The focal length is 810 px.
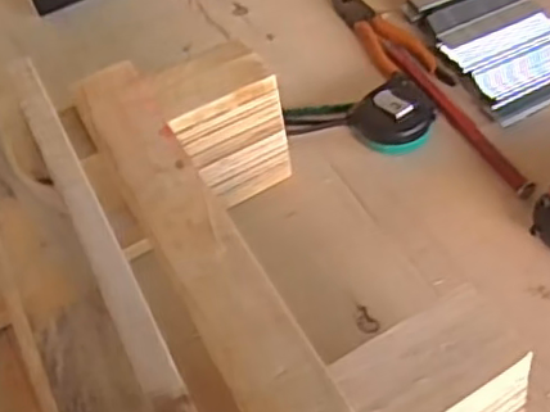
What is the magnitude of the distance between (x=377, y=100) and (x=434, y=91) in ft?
0.236

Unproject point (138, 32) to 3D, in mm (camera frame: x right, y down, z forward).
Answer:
(-139, -179, 855)

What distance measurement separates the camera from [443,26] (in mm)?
773

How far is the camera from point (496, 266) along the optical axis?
2.008 ft

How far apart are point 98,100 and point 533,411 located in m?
0.373

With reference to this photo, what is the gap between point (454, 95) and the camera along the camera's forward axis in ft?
2.391

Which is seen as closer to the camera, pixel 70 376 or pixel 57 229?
pixel 70 376

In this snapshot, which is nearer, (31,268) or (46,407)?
(46,407)

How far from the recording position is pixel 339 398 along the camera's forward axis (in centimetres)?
41.7

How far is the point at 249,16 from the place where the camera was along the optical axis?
0.858 metres

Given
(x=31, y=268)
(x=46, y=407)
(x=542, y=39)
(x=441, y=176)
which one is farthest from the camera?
(x=542, y=39)

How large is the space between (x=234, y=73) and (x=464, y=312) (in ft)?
0.871

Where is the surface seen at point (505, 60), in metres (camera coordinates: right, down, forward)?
(0.216, -0.137, 0.736)

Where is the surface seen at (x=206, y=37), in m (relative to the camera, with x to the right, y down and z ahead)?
(-0.069, -0.173, 0.839)

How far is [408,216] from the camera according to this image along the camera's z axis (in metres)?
0.657

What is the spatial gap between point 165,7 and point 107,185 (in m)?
0.396

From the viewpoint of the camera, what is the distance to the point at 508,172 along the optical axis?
662 millimetres

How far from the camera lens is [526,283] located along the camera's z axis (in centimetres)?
60.3

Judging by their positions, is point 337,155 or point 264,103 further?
point 337,155

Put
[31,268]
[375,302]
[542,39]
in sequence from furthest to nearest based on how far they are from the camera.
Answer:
[542,39]
[375,302]
[31,268]

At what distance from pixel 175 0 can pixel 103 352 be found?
533 millimetres

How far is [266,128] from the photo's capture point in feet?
2.113
